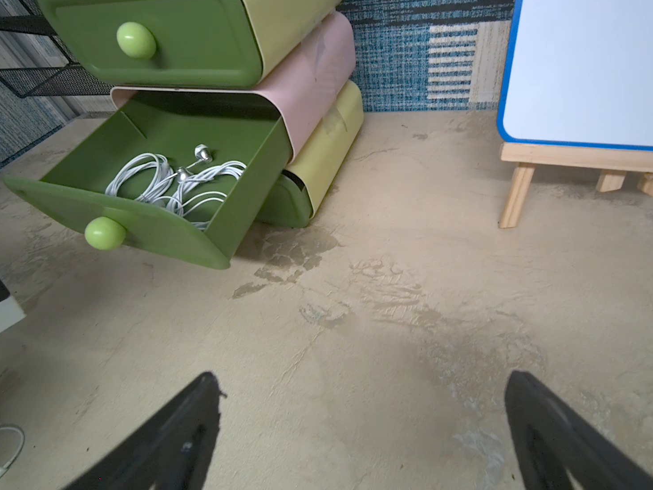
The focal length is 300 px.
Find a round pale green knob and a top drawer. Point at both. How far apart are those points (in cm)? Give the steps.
Round pale green knob: pixel (135, 39), depth ≈ 23.0 cm
Top drawer: pixel (168, 21), depth ≈ 22.6 cm
Gap across the image ≈ 3.0 cm
Depth gap = 23.0 - 22.6 = 0.4 cm
Distance = sqrt(gap across the image^2 + depth gap^2) = sqrt(3.0^2 + 0.4^2) = 3.0 cm
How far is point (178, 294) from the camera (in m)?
0.313
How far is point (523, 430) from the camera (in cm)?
8.7
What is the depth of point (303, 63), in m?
0.285
